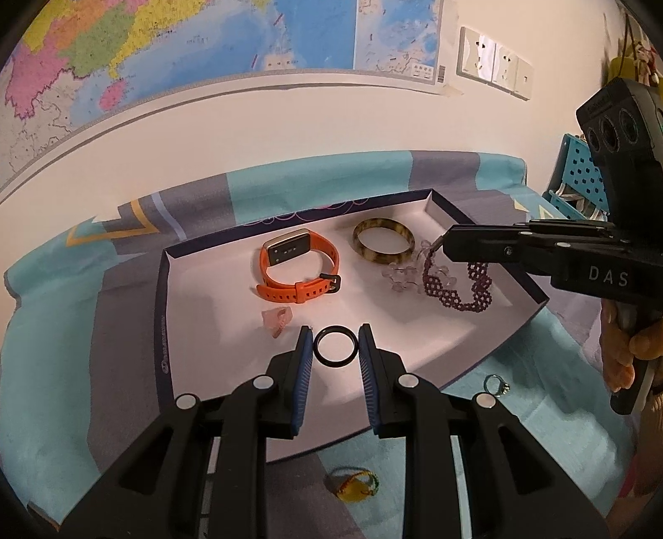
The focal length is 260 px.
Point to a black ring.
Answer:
(336, 352)

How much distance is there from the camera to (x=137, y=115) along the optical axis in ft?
0.58

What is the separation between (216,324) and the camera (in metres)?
0.18

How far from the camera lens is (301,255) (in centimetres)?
23.3

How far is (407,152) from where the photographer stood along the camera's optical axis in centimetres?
33.7

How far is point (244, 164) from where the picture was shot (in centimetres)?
27.3

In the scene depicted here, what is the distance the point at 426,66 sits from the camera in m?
0.26

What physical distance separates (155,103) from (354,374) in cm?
31.4

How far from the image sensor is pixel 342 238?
0.827 ft

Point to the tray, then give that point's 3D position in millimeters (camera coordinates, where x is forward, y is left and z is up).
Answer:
(166, 332), at (151, 117, -45)

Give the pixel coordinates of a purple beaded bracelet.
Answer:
(457, 288)

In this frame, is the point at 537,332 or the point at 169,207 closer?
the point at 537,332

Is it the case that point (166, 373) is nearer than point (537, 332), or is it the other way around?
point (166, 373)

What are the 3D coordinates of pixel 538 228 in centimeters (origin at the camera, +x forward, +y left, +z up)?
(12.2, -13.0, 2.6)

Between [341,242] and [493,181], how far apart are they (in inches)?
15.77

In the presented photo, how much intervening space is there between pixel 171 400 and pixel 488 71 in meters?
0.57

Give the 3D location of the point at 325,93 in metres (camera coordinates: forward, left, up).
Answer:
(0.250, 0.007, 0.205)

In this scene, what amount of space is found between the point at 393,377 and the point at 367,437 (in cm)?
8.1

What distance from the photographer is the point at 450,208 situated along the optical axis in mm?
263

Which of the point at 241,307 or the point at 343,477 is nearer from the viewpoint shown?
the point at 343,477
